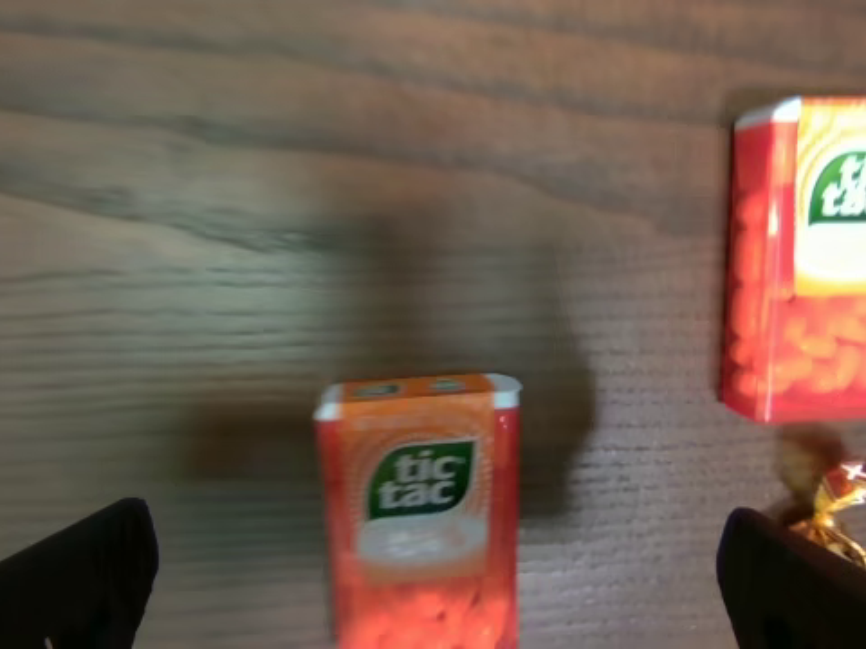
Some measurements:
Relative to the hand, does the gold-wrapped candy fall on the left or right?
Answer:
Right.
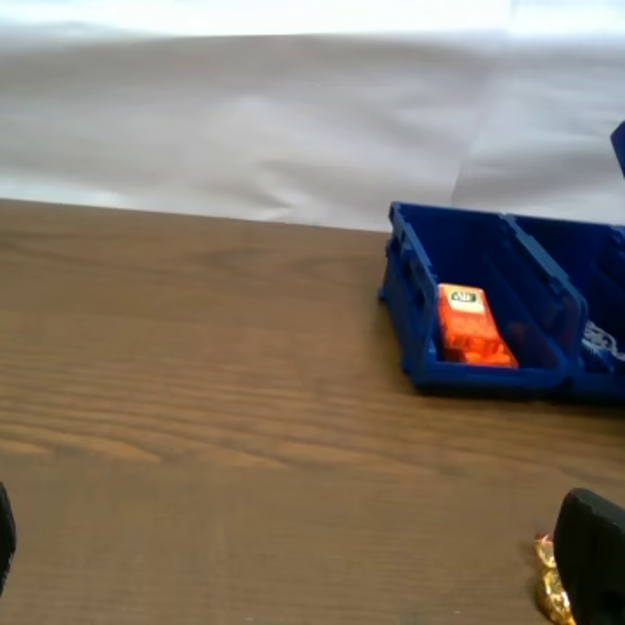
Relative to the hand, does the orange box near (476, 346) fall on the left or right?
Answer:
Right.
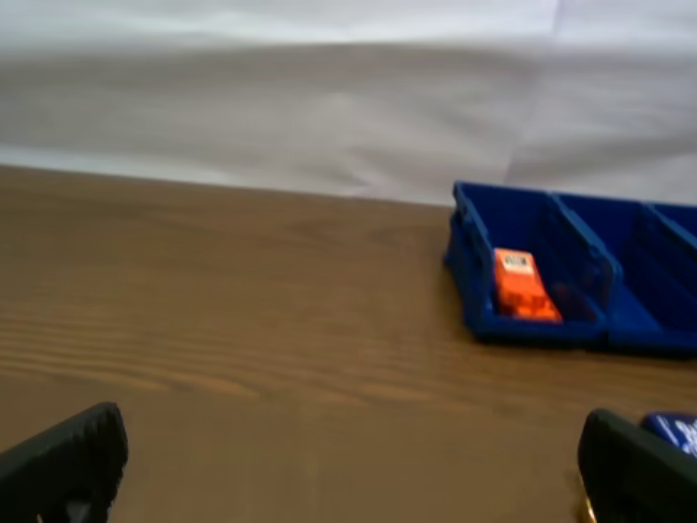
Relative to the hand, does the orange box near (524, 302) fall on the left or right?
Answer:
Right.
